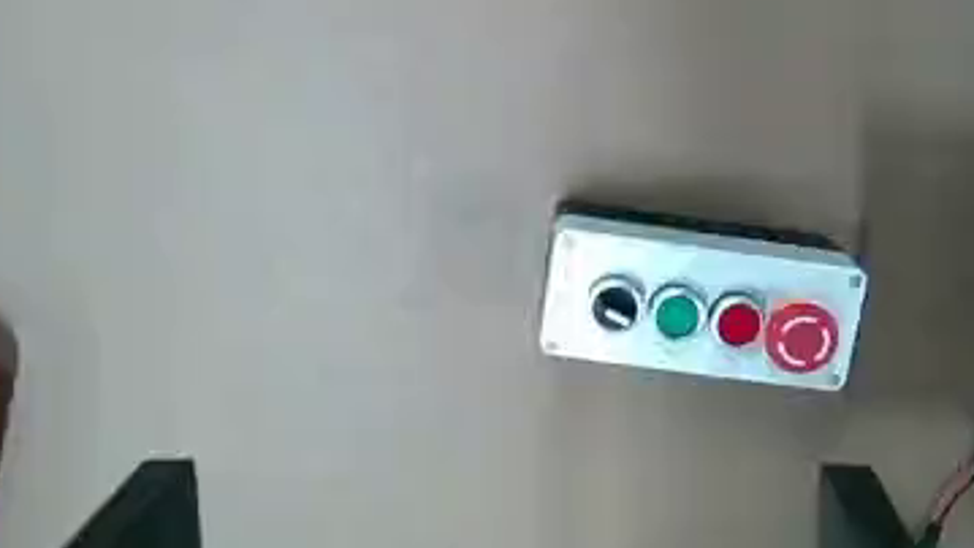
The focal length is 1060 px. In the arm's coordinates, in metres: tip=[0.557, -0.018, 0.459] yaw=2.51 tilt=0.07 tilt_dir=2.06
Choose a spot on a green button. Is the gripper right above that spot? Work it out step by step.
Green button: pixel (679, 313)
Going straight down, the gripper lands at: (523, 104)
Error right in the image ≈ 0.081 m
Error up in the image ≈ -0.103 m
Image right, in the arm's axes = (cos(yaw), sin(yaw)) = (cos(2.51), sin(2.51)) = (-0.807, 0.590)
Image up, in the arm's axes = (-sin(yaw), cos(yaw)) = (-0.590, -0.807)
Move = error right × image right + error up × image up = 0.081 × (-0.807, 0.590) + (-0.103) × (-0.590, -0.807) = (-0.005, 0.131) m
New position = tip + move = (0.557, -0.018) + (-0.005, 0.131) = (0.552, 0.113) m
Length of the move = √((-0.005)² + 0.131²) = 0.131 m
Lined up (within 0.02 m)? 0.131 ≥ 0.02, so no
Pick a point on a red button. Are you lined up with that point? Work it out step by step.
Red button: pixel (799, 329)
Going straight down, the gripper lands at: (523, 104)
Error right in the image ≈ 0.144 m
Error up in the image ≈ -0.110 m
Image right, in the arm's axes = (cos(yaw), sin(yaw)) = (cos(2.51), sin(2.51)) = (-0.807, 0.590)
Image up, in the arm's axes = (-sin(yaw), cos(yaw)) = (-0.590, -0.807)
Move = error right × image right + error up × image up = 0.144 × (-0.807, 0.590) + (-0.110) × (-0.590, -0.807) = (-0.051, 0.174) m
New position = tip + move = (0.557, -0.018) + (-0.051, 0.174) = (0.506, 0.156) m
Length of the move = √((-0.051)² + 0.174²) = 0.181 m
Lined up (within 0.02 m)? 0.181 ≥ 0.02, so no
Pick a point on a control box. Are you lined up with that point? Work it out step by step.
Control box: pixel (744, 302)
Going straight down, the gripper lands at: (523, 104)
Error right in the image ≈ 0.116 m
Error up in the image ≈ -0.098 m
Image right, in the arm's axes = (cos(yaw), sin(yaw)) = (cos(2.51), sin(2.51)) = (-0.807, 0.590)
Image up, in the arm's axes = (-sin(yaw), cos(yaw)) = (-0.590, -0.807)
Move = error right × image right + error up × image up = 0.116 × (-0.807, 0.590) + (-0.098) × (-0.590, -0.807) = (-0.036, 0.148) m
New position = tip + move = (0.557, -0.018) + (-0.036, 0.148) = (0.521, 0.130) m
Length of the move = √((-0.036)² + 0.148²) = 0.152 m
Lined up (within 0.02 m)? 0.152 ≥ 0.02, so no
